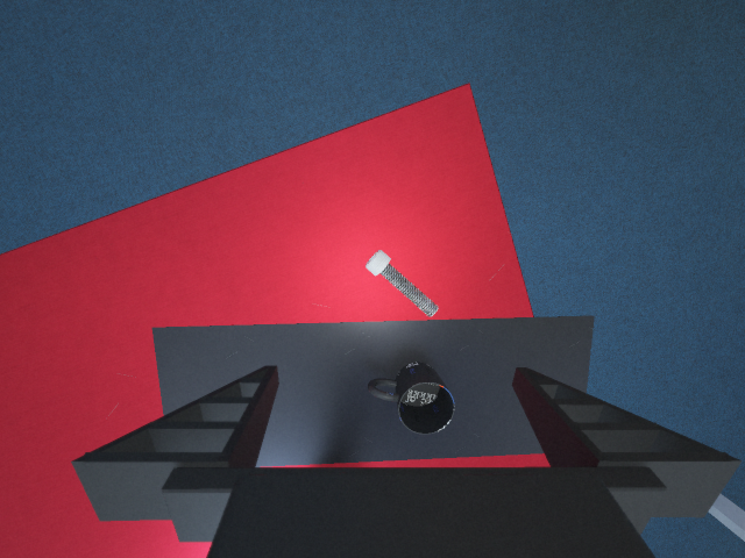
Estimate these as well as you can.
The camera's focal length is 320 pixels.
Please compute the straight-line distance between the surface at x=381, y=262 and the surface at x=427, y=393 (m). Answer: 0.208 m
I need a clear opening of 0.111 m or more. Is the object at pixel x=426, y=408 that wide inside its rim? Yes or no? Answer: No
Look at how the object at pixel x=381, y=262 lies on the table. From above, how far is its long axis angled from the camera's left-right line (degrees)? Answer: 42°
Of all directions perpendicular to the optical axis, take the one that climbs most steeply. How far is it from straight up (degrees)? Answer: 80°
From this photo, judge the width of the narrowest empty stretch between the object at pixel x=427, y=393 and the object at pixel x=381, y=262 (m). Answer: 0.072 m
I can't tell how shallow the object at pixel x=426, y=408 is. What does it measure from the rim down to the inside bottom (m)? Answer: 0.059 m
